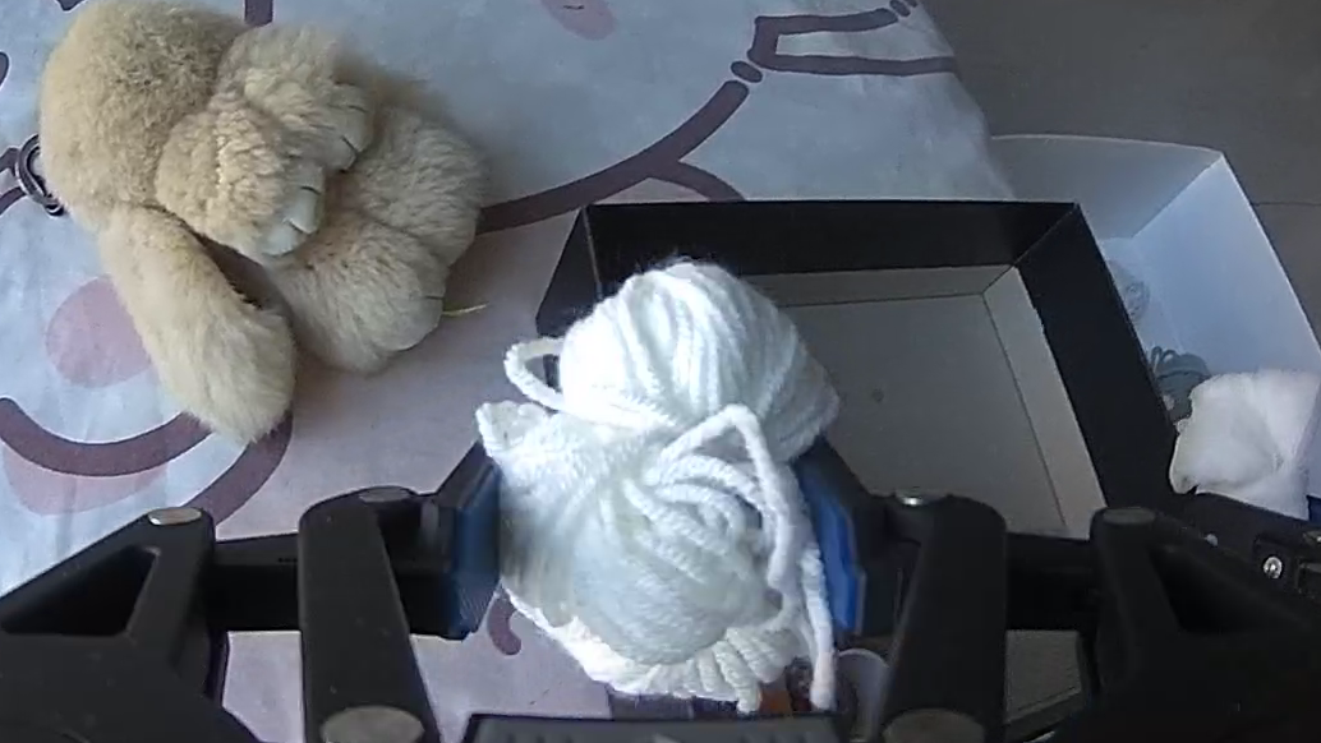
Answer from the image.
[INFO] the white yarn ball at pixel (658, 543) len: 6 cm
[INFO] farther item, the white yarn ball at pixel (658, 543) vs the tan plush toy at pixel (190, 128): the tan plush toy
